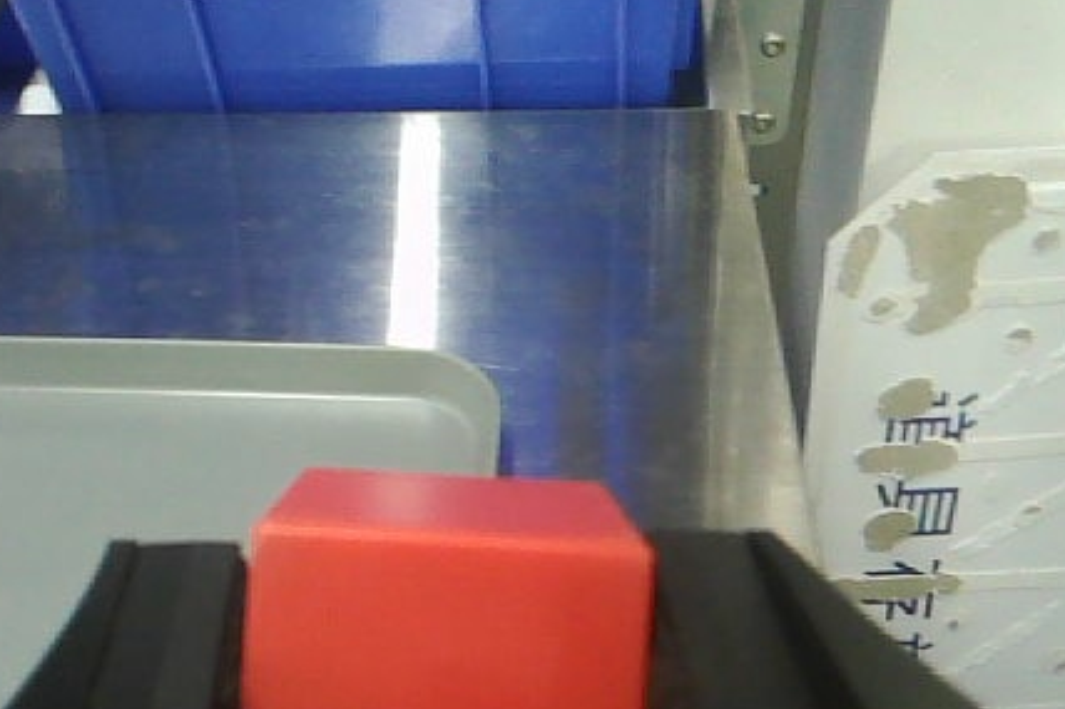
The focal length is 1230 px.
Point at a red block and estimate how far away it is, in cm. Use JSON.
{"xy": [441, 687], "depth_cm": 9.9}
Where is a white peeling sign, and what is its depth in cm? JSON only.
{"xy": [1026, 431], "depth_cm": 92.9}
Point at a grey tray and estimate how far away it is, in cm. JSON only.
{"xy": [21, 506], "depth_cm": 38.9}
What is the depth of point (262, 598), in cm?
9.8
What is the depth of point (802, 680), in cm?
9.2
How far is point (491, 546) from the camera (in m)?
0.097
